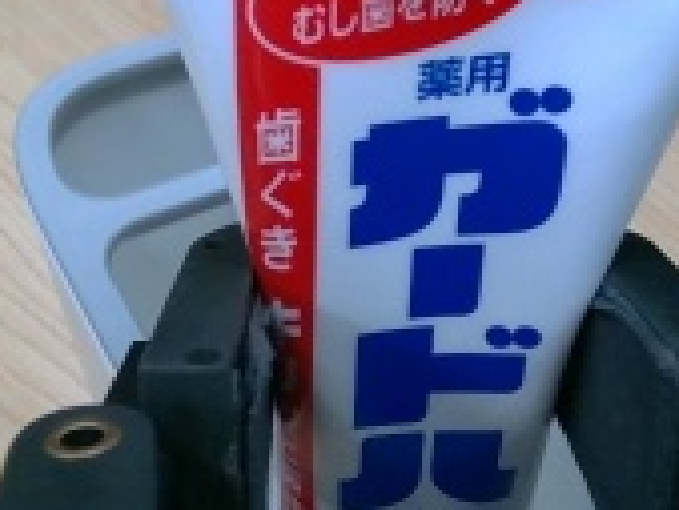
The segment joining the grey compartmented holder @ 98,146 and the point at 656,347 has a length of 11.4 cm.
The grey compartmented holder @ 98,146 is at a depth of 15.9 cm.
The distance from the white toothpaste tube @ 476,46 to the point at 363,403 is 3.7 cm.
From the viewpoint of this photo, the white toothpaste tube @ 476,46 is 6.4 cm away.
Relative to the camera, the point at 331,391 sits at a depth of 8.3 cm.
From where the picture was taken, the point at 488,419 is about 8.6 cm away.
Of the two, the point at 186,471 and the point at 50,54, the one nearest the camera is the point at 186,471.
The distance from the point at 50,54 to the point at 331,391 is 28.3 cm.
